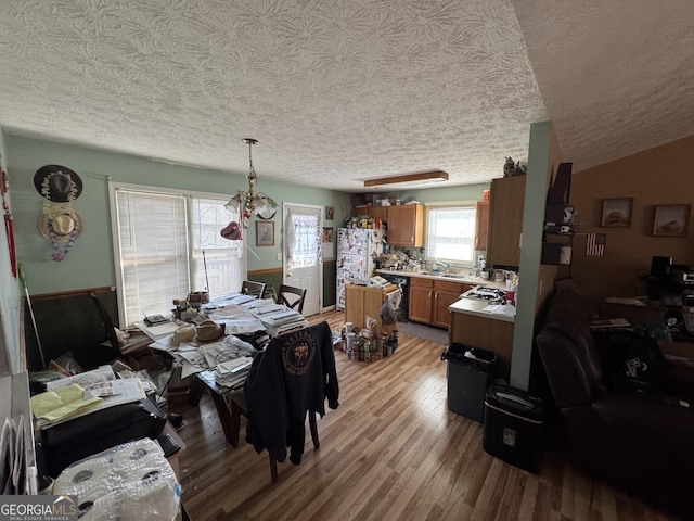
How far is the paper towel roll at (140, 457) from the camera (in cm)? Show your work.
Edges: (111, 457), (164, 453)
Real size ≈ 16.5 cm
Apparent size = √((164 - 111)² + (457 - 453)²) = 53 px
Focal length ≈ 270 px
Distance from the camera = focal length × real size / apparent size = 270 × 16.5 / 53 = 84.1 cm
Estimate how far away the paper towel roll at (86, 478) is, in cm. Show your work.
Edges: (53, 487), (113, 474)
Real size ≈ 17.3 cm
Apparent size = √((113 - 53)² + (487 - 474)²) = 61 px
Distance from the camera = focal length × real size / apparent size = 270 × 17.3 / 61 = 76.6 cm
